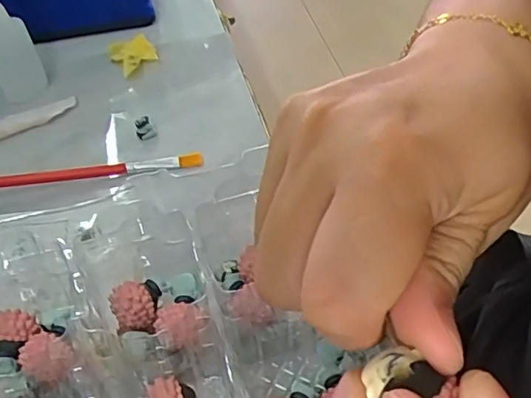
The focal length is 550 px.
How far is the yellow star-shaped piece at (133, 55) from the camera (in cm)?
41.6
